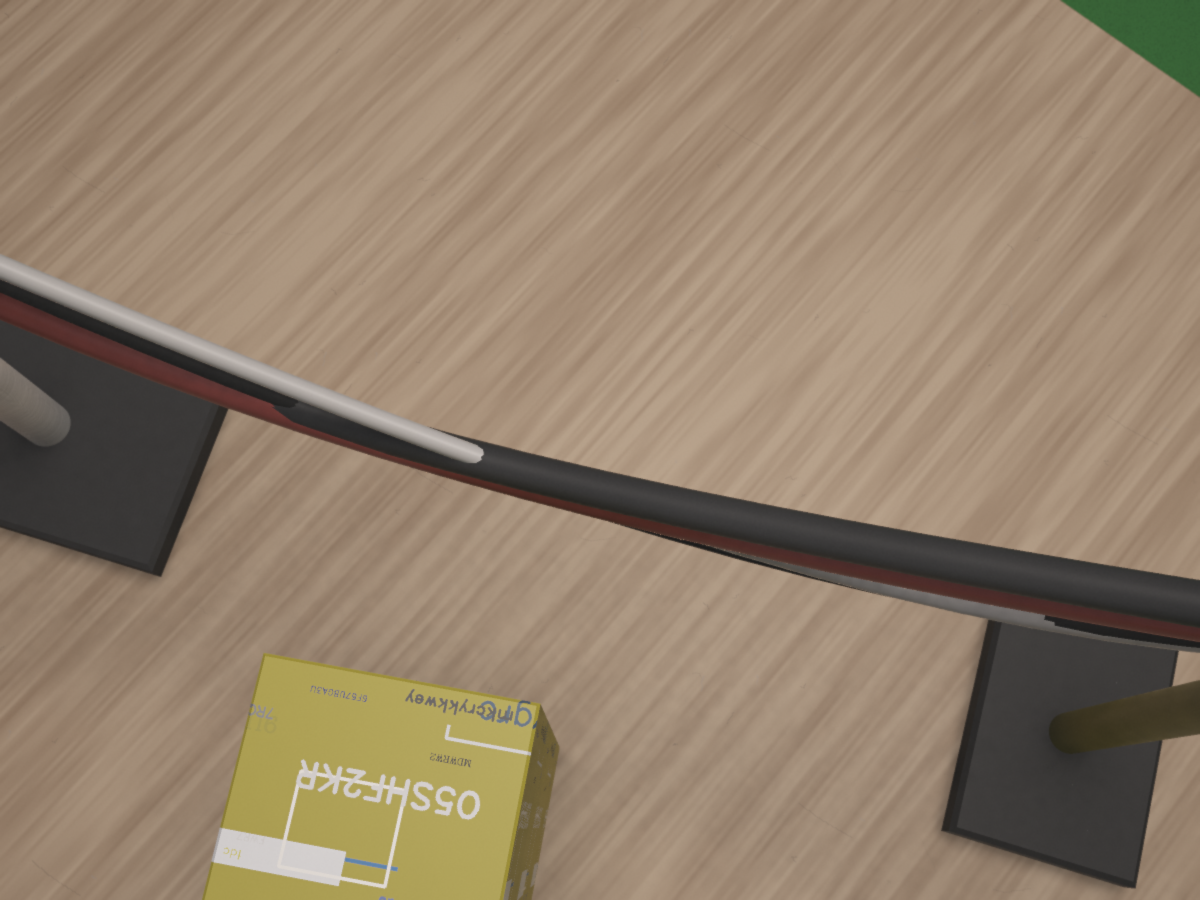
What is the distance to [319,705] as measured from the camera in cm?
32.0

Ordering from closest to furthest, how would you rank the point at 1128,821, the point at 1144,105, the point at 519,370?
1. the point at 1128,821
2. the point at 519,370
3. the point at 1144,105

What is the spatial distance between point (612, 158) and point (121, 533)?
0.254 meters

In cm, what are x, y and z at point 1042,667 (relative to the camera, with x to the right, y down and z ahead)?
(16.6, 8.2, 49.4)

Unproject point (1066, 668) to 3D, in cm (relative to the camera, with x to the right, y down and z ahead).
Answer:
(17.5, 8.2, 49.4)

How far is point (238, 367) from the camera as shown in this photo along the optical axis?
33.7 centimetres

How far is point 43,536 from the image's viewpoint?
0.508 m

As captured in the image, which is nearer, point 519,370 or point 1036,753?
point 1036,753

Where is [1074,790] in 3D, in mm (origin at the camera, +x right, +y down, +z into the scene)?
(173, 124, 482)

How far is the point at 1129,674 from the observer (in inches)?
19.42

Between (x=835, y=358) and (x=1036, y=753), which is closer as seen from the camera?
(x=1036, y=753)

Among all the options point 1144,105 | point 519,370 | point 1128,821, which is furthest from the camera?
point 1144,105

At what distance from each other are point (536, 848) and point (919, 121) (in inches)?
13.59

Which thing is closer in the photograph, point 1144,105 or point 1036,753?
point 1036,753

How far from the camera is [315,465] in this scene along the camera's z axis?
530 mm

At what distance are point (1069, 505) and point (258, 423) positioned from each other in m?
0.328

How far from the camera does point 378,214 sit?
0.560 metres

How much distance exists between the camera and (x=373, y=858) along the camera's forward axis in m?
0.311

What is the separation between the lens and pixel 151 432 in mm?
518

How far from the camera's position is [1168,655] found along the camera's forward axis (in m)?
0.495

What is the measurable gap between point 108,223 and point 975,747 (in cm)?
41.0

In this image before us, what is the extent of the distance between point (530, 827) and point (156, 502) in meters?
0.219

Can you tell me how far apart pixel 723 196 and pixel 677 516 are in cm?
26.0
